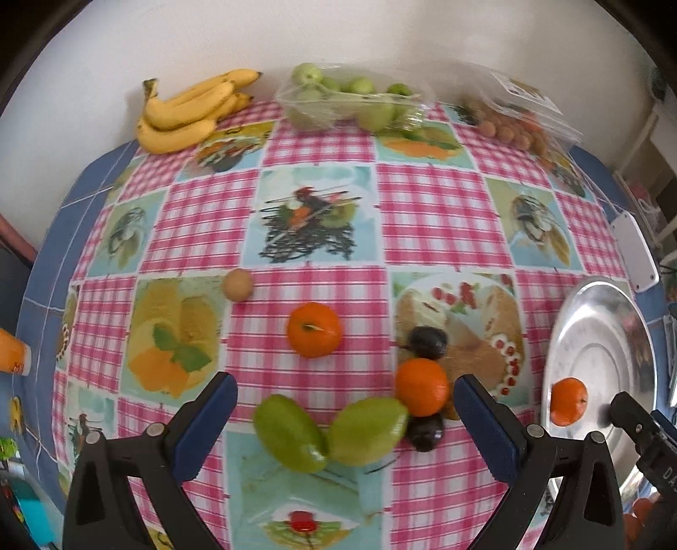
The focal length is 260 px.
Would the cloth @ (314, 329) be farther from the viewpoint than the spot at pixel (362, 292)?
No
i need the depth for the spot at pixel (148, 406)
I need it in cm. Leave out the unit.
16.5
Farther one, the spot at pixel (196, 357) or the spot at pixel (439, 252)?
spot at pixel (439, 252)
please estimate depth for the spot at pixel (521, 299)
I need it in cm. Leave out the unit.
19.4
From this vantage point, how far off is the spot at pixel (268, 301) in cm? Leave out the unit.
19.9
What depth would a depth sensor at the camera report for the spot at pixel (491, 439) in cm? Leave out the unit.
7.2
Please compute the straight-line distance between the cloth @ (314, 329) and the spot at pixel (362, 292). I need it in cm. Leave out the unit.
5.6
